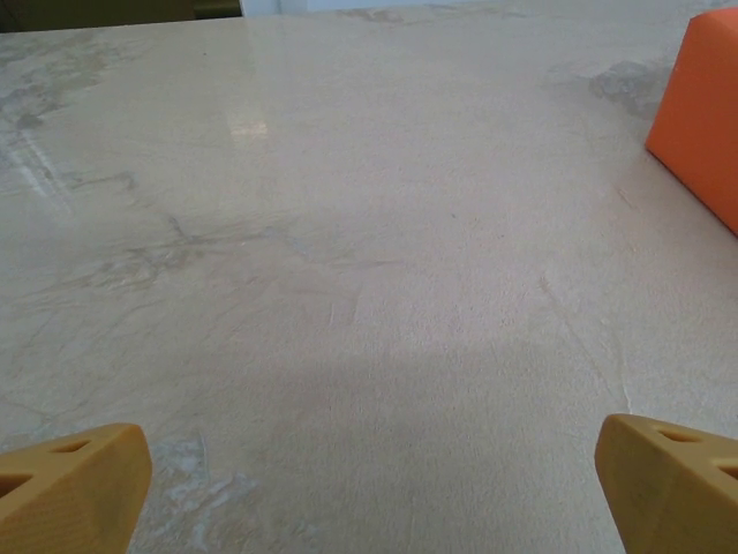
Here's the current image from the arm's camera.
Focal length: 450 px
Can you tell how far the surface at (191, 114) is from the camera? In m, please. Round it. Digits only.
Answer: 0.28
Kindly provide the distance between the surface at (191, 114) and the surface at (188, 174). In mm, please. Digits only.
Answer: 60
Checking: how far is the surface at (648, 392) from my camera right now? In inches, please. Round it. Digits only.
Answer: 6
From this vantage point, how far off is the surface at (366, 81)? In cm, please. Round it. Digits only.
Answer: 30
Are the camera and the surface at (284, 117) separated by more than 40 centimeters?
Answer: Nope.
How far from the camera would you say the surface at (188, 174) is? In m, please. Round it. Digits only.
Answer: 0.25
